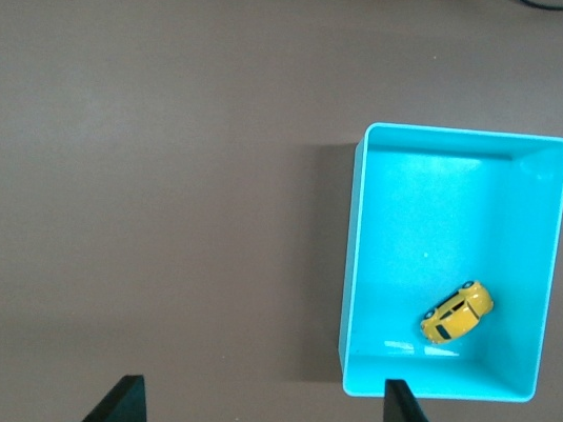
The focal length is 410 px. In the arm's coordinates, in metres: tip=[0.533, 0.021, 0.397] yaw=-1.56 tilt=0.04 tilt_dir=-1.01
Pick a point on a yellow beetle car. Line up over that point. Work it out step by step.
Yellow beetle car: at (447, 321)
Spot straight below the gripper: (274, 255)
Gap right in the image ~ 0.232 m
Gap up in the image ~ -0.090 m
Image right, in the arm's axes = (cos(yaw), sin(yaw)) = (cos(-1.56), sin(-1.56)) = (0.011, -1.000)
Image up, in the arm's axes = (-sin(yaw), cos(yaw)) = (1.000, 0.011)
Move = gap right * image right + gap up * image up = 0.232 * (0.011, -1.000) + (-0.090) * (1.000, 0.011) = (-0.087, -0.233) m
Goal = tip + move = (0.533, 0.021) + (-0.087, -0.233) = (0.446, -0.212) m
Length of the move = sqrt((-0.087)**2 + (-0.233)**2) = 0.249 m
Lined up to begin with (within 0.02 m)? 0.249 >= 0.02, so no
